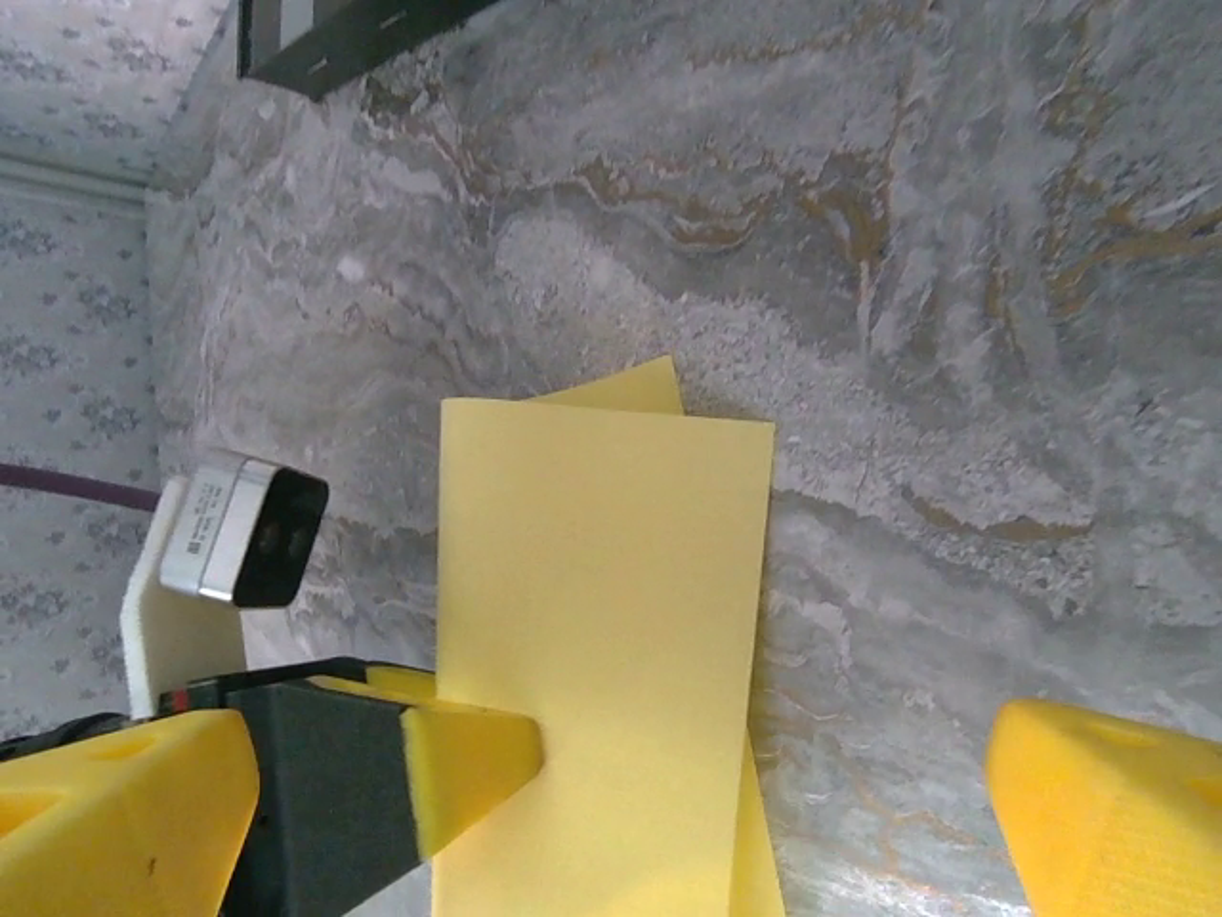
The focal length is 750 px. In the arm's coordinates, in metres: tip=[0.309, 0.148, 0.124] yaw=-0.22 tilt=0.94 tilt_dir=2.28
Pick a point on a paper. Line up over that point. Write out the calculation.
Paper: at (592, 650)
Going straight down, the gripper lands at: (979, 631)
Error right in the picture ≈ -0.091 m
Error up in the picture ≈ -0.010 m
Picture right, in the arm's axes = (cos(yaw), sin(yaw)) = (cos(-0.22), sin(-0.22)) = (0.976, -0.218)
Picture up, in the arm's axes = (-sin(yaw), cos(yaw)) = (0.218, 0.976)
Move = error right × picture right + error up × picture up = -0.091 × (0.976, -0.218) + (-0.010) × (0.218, 0.976) = (-0.091, 0.010) m
New position = tip + move = (0.309, 0.148) + (-0.091, 0.010) = (0.218, 0.158) m
Length of the move = √((-0.091)² + 0.010²) = 0.092 m
Lined up before the move (within 0.02 m)? 0.092 ≥ 0.02, so no
